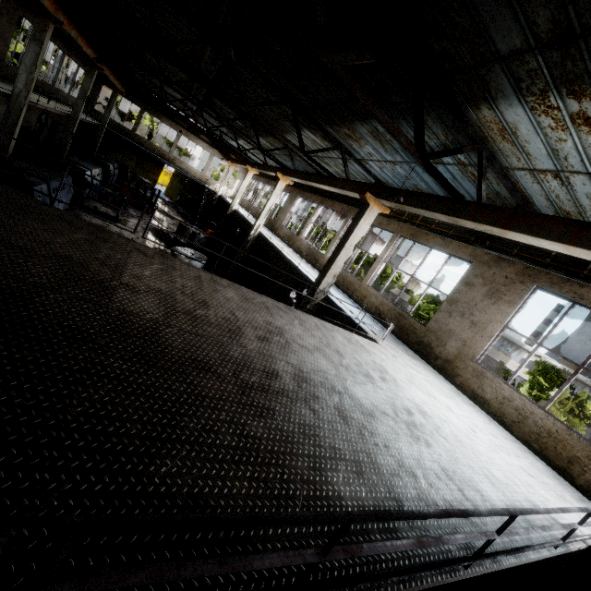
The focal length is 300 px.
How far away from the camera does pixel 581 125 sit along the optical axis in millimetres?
5043

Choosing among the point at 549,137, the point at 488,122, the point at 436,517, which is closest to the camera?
the point at 436,517

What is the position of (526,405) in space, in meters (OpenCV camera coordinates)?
(5.67, 2.71, 7.25)

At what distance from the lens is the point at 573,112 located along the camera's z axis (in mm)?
4902

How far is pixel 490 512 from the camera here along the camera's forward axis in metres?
2.03

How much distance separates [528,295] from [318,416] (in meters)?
7.99

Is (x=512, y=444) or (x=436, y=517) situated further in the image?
(x=512, y=444)

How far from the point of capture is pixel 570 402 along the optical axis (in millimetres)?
18109

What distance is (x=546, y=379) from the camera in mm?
20234

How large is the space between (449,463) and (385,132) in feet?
30.5

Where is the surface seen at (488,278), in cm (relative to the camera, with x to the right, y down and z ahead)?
(595, -53, 909)

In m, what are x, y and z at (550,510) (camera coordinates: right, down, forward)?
(2.27, 1.91, 2.63)

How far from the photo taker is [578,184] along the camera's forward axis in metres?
6.42

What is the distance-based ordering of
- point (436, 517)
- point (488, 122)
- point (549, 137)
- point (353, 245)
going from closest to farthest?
point (436, 517), point (549, 137), point (488, 122), point (353, 245)

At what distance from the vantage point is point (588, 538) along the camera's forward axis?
3949mm

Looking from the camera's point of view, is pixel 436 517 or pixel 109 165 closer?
pixel 436 517

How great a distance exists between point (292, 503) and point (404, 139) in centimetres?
669

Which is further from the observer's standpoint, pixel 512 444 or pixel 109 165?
pixel 109 165

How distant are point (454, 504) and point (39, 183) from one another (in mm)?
16407

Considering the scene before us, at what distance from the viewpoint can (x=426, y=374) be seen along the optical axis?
814cm

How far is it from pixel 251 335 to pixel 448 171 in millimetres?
8772

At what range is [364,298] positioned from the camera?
43.1 feet

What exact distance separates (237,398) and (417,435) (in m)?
2.91
